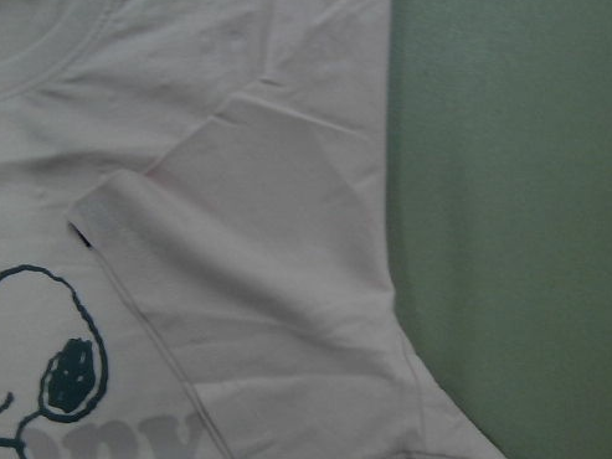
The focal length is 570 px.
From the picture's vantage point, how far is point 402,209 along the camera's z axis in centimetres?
27.4

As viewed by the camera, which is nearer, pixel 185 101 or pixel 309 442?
pixel 309 442

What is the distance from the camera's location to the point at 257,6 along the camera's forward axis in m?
0.287

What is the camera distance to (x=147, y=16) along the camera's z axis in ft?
0.954

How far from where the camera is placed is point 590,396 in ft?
0.853

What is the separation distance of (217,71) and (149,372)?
5.94 inches

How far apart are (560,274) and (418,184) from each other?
78 mm

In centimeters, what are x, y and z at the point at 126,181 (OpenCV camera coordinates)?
(-8.8, -2.3, 28.3)

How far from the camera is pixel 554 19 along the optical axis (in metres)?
0.276

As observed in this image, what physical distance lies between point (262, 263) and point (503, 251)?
11.3 centimetres

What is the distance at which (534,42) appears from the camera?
0.276 metres

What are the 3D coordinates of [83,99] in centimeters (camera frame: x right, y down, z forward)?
(-11.1, -6.5, 29.0)

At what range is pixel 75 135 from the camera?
289 millimetres

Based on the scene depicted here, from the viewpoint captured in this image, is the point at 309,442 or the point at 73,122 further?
the point at 73,122

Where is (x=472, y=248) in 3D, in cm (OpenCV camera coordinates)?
(7.8, 0.9, 27.0)

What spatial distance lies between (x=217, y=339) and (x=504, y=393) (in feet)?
0.447

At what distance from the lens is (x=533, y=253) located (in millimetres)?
268

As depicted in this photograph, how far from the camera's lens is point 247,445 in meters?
0.266

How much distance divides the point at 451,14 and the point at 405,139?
0.065 metres

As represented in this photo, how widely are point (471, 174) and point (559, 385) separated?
10.6 centimetres

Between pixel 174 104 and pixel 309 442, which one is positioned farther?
pixel 174 104
